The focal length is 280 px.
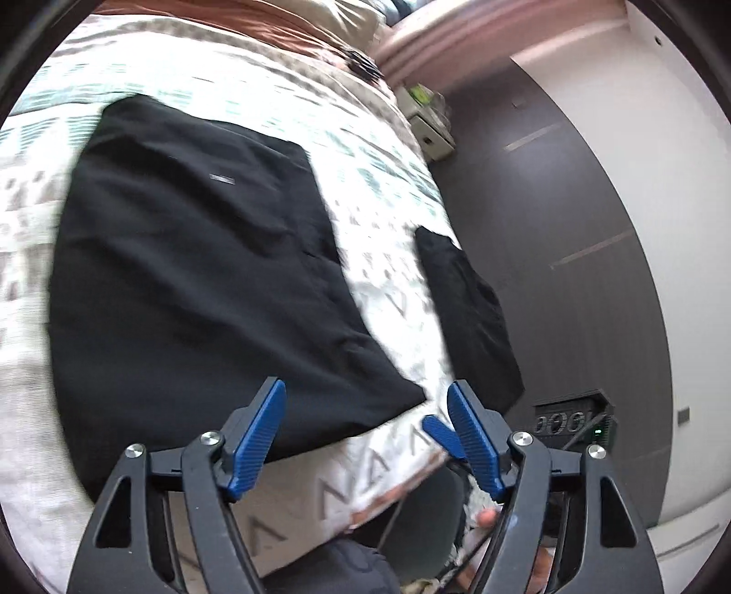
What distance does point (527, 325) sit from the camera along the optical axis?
1.22m

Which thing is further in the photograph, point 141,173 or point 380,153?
point 380,153

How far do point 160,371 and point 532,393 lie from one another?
148.2cm

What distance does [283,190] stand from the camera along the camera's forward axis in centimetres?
26.2

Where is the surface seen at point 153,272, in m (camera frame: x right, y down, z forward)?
(-0.149, -0.026, 0.158)

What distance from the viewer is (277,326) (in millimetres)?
198

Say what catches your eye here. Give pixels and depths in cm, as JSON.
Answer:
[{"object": "bed", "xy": [398, 293], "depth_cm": 40.7}, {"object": "folded black garment", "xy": [201, 283], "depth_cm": 17.9}, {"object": "patterned bedspread", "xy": [393, 320], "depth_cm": 37.7}]

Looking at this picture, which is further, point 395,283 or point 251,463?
point 395,283

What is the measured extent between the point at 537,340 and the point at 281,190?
1.34 metres

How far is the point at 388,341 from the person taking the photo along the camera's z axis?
1.166 ft

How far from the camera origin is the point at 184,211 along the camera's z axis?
187 mm

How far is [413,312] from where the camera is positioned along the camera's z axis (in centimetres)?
41.8

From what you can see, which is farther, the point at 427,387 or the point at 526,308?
the point at 526,308

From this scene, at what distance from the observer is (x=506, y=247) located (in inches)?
50.94

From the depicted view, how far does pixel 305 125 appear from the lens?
15.55 inches

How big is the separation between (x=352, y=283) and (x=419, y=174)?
48.5cm

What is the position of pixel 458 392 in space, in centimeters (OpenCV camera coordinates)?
(3.9, 3.4, 10.7)

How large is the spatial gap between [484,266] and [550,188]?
0.57 metres
